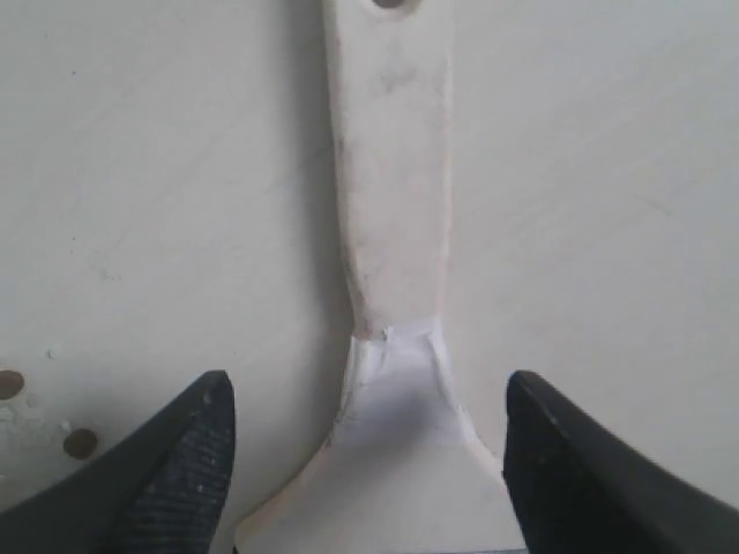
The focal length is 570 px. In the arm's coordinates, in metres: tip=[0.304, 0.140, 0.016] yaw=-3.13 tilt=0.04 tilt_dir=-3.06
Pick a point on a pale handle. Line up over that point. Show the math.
Pale handle: pixel (387, 208)
Going straight down, the gripper lands at: (370, 366)
Error right in the image ≈ 0.003 m
Error up in the image ≈ 0.040 m
Image right, in the arm's axes = (cos(yaw), sin(yaw)) = (cos(-3.13), sin(-3.13)) = (-1.000, -0.012)
Image up, in the arm's axes = (-sin(yaw), cos(yaw)) = (0.012, -1.000)
Move = error right × image right + error up × image up = 0.003 × (-1.000, -0.012) + 0.040 × (0.012, -1.000) = (-0.003, -0.040) m
Target = tip + move = (0.304, 0.140) + (-0.003, -0.040) = (0.301, 0.100) m
Length of the move = √((-0.003)² + (-0.040)²) = 0.040 m
Lined up before the move (within 0.02 m)? 0.040 ≥ 0.02, so no
